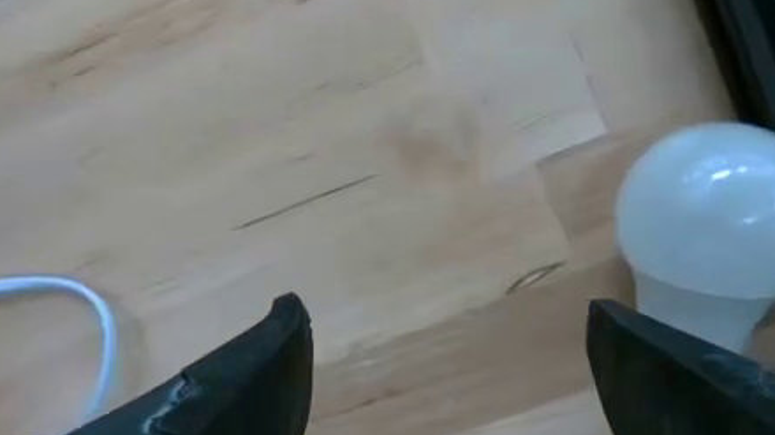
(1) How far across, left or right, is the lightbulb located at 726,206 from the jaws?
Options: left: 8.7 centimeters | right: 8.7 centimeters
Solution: right: 8.7 centimeters
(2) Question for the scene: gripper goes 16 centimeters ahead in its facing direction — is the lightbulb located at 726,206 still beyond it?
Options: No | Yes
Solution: No
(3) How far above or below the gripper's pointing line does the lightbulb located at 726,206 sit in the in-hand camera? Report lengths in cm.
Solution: up: 0.2 centimeters
